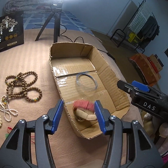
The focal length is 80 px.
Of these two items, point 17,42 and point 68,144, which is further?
point 17,42

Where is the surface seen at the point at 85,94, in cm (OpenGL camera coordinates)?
(0.4, -3.0, -22.9)

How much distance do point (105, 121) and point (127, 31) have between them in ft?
7.453

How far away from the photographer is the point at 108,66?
25.2 cm

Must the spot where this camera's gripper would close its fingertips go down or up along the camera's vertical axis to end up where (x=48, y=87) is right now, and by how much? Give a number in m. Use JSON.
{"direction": "up", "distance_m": 0.020}

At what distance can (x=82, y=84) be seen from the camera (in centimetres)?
24.2

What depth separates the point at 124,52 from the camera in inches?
61.44

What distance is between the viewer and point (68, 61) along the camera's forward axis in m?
0.265

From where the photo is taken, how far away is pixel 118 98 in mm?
236

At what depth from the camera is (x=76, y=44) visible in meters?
0.248

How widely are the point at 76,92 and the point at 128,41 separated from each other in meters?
2.033

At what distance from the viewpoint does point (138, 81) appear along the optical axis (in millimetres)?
1165

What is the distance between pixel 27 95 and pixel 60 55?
169 mm

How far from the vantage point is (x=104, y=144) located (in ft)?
0.578

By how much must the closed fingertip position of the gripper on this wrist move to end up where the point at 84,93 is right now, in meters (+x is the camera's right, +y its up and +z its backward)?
(0.011, 0.003, -0.097)

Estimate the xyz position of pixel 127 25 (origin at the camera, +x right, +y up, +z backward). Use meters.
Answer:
(0.954, 1.232, -1.161)

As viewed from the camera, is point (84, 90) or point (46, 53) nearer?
point (84, 90)

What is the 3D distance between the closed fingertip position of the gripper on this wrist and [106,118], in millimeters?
64

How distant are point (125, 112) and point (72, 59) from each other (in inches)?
9.67

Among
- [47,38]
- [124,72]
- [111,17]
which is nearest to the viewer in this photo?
[47,38]

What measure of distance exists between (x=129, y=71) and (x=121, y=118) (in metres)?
1.218

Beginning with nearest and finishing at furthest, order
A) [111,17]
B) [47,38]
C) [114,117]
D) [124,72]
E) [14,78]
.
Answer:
[114,117], [14,78], [47,38], [124,72], [111,17]

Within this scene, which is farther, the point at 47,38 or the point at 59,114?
the point at 47,38

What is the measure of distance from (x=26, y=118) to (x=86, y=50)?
0.295 meters

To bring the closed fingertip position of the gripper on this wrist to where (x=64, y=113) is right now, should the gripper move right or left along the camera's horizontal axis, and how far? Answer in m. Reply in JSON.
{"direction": "left", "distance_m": 0.039}

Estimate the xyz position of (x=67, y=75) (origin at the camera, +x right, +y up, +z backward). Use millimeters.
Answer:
(-49, 24, -235)

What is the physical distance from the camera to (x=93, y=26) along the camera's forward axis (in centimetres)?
148.7
